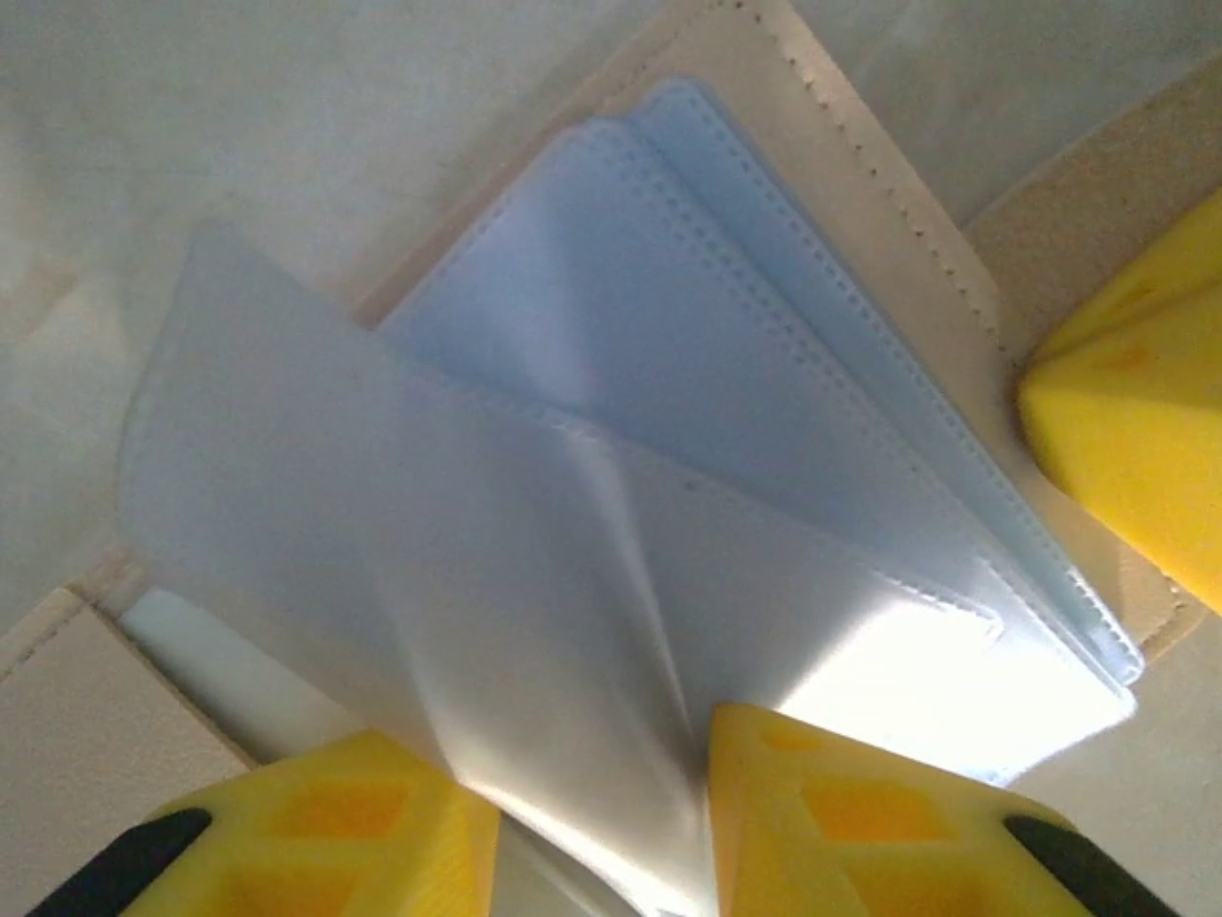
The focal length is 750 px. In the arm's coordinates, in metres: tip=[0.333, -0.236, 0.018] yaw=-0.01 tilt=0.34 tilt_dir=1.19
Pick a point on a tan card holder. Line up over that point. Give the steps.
Tan card holder: at (841, 144)
Spot straight below the gripper: (604, 739)
Offset right in the image ~ 0.027 m
Offset up in the image ~ 0.072 m
Image right, in the arm's axes = (cos(yaw), sin(yaw)) = (cos(-0.01), sin(-0.01)) = (1.000, -0.010)
Image up, in the arm's axes = (-sin(yaw), cos(yaw)) = (0.010, 1.000)
Move = offset right * image right + offset up * image up = 0.027 * (1.000, -0.010) + 0.072 * (0.010, 1.000) = (0.028, 0.072) m
Goal = tip + move = (0.333, -0.236) + (0.028, 0.072) = (0.361, -0.164) m
Length of the move = sqrt(0.028**2 + 0.072**2) = 0.077 m
Lined up already (within 0.02 m)? 0.077 >= 0.02, so no
